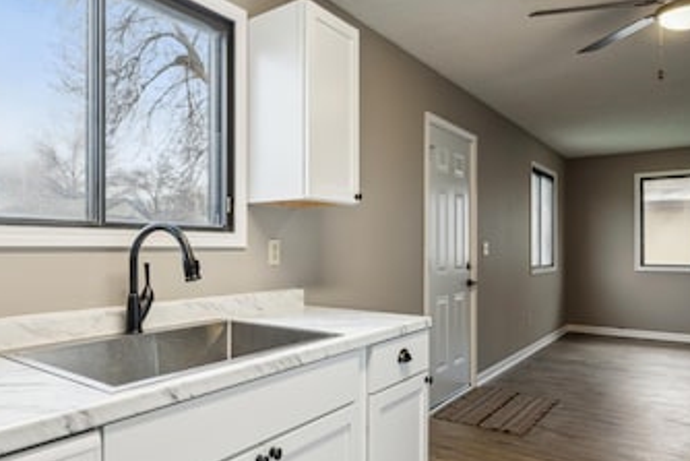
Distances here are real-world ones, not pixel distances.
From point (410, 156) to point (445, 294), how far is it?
114 cm

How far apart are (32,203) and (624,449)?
3.47 m

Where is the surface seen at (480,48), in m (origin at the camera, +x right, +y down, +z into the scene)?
(0.82, -1.15, 3.71)

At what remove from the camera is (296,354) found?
1412mm

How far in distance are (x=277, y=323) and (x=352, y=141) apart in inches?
35.3

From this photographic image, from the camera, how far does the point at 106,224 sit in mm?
1669

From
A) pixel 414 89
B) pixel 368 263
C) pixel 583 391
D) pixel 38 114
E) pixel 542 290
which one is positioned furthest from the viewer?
pixel 542 290

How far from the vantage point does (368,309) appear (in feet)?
10.3

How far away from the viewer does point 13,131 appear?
4.82 feet

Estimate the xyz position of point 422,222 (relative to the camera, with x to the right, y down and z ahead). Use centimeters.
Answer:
(49, -5, 380)

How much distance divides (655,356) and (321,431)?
597 centimetres

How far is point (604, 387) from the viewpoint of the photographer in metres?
4.93

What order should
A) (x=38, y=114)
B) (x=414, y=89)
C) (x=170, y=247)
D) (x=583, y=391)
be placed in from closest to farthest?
(x=38, y=114) < (x=170, y=247) < (x=414, y=89) < (x=583, y=391)

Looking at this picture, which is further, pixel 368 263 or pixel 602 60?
pixel 602 60

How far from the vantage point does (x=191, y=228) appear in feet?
6.48

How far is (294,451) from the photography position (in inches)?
56.2

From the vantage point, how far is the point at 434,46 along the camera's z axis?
11.9ft

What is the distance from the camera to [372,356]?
5.93 ft

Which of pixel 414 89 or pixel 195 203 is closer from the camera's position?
pixel 195 203

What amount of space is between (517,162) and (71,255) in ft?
16.9

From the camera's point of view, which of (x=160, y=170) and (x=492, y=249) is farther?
(x=492, y=249)

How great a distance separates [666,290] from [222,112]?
23.2ft

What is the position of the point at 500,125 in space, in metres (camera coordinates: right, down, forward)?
(1.41, -0.98, 5.48)
